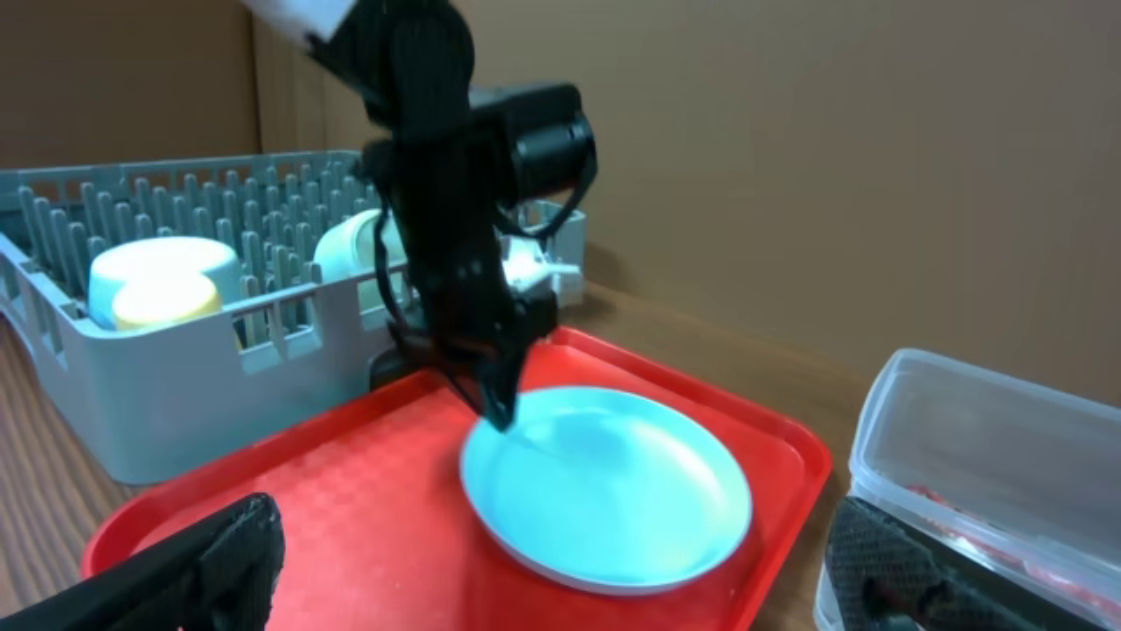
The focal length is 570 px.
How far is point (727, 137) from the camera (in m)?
0.59
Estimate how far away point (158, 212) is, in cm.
64.0
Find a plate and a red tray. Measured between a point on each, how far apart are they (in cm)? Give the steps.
Plate: pixel (608, 493), depth ≈ 37.4 cm
Red tray: pixel (394, 561), depth ≈ 31.2 cm
Offset in the image plane ≈ 12.5 cm
Depth offset = 37.4 − 31.2 = 6.2 cm
Straight-line distance = √(offset in the image plane² + depth offset²) = √(12.5² + 6.2²) = 14.0 cm
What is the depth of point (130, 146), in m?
0.81
